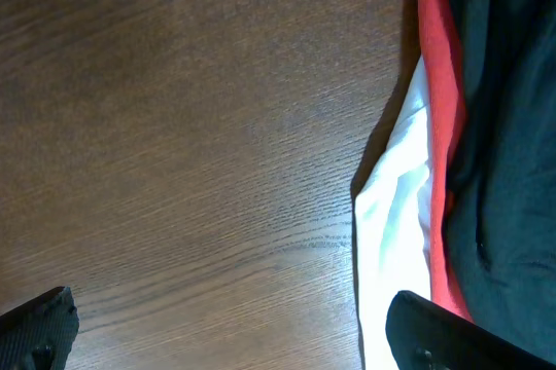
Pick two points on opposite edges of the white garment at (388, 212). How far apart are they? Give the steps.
Actual size ~ 4.6 cm
Endpoints: (355, 212), (429, 214)
Size in pixels = sqrt((429 - 355)**2 + (214 - 212)**2) = 74 px
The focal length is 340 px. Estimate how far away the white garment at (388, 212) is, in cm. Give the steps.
Depth = focal length * actual size / size in pixels = 340 * 4.6 / 74 = 21.1 cm
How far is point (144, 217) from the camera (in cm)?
21.4
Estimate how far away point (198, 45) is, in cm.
18.4
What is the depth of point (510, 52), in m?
0.17
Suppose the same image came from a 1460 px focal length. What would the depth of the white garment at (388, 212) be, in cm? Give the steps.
Depth = focal length * actual size / size in pixels = 1460 * 4.6 / 74 = 90.8 cm
